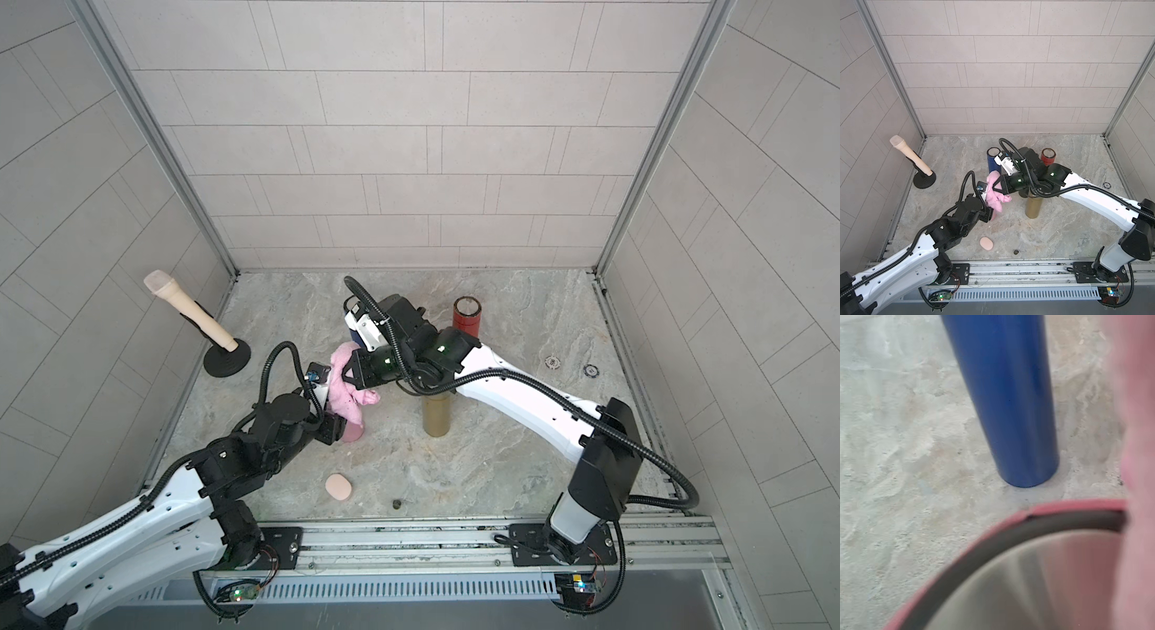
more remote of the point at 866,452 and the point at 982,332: point at 866,452
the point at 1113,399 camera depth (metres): 0.345
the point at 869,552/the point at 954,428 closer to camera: point at 869,552
